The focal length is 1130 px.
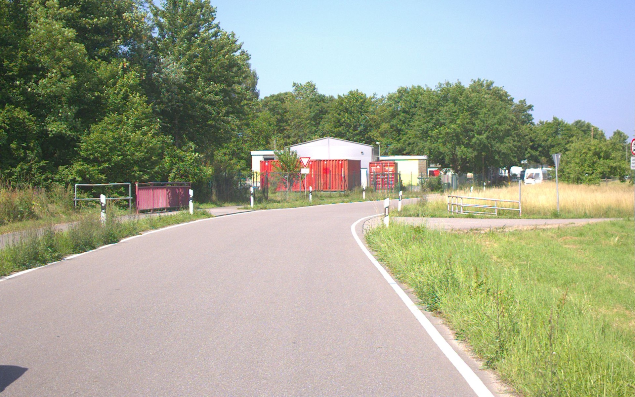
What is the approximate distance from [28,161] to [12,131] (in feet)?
5.59

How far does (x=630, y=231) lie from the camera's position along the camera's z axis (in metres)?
34.1

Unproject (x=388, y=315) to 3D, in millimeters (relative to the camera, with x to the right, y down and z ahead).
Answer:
(819, 1340, 12640)

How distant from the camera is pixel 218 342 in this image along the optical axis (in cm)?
1040

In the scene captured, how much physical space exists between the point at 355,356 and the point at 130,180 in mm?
39035

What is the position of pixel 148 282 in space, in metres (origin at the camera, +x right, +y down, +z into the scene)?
(-2.42, 1.26, 16.48)

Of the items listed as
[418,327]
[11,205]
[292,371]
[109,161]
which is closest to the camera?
[292,371]

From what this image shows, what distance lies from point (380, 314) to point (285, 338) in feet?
7.51

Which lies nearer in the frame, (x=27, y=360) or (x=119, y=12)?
(x=27, y=360)

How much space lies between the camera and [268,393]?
26.2 ft

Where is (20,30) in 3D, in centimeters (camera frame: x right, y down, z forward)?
(-1251, -691, 4807)

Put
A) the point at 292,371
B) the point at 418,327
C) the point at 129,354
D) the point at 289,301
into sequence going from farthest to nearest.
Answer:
the point at 289,301 → the point at 418,327 → the point at 129,354 → the point at 292,371

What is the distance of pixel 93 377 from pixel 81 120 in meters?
39.4

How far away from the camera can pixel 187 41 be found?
6145 cm

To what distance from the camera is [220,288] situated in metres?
15.4

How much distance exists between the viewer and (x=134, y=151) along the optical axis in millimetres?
46998

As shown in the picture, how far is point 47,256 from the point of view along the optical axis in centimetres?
2017

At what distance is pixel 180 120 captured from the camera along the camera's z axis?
61.9 m

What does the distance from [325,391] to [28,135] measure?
1564 inches

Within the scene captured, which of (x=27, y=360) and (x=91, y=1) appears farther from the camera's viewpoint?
(x=91, y=1)

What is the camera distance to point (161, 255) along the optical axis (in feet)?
72.4

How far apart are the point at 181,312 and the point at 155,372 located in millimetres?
3810

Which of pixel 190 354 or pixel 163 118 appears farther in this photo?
pixel 163 118
